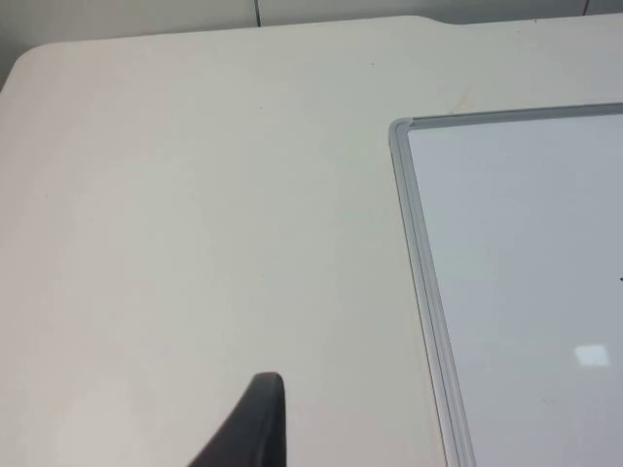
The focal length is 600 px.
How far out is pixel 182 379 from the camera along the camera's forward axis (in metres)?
0.434

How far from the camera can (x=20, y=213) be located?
0.549 meters

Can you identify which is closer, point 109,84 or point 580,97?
point 580,97

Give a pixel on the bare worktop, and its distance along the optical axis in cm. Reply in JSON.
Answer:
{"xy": [195, 214], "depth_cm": 53.8}

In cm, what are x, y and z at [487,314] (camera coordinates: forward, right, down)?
(45.4, 13.0, 5.3)

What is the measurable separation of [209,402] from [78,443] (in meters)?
0.090

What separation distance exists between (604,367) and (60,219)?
460 mm

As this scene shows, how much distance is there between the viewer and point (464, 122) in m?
0.598

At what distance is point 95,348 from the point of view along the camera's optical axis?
1.487ft

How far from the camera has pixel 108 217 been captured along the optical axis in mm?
541

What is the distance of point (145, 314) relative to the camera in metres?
0.471

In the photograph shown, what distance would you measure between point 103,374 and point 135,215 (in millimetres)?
157

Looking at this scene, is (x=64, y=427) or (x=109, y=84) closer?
(x=64, y=427)

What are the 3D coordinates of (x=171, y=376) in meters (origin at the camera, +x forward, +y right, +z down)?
(0.437, -0.104, 0.096)

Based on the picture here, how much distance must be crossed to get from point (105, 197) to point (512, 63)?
1.487 ft

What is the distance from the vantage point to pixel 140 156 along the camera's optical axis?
594 millimetres

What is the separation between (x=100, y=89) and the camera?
0.669m

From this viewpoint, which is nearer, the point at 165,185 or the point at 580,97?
the point at 165,185
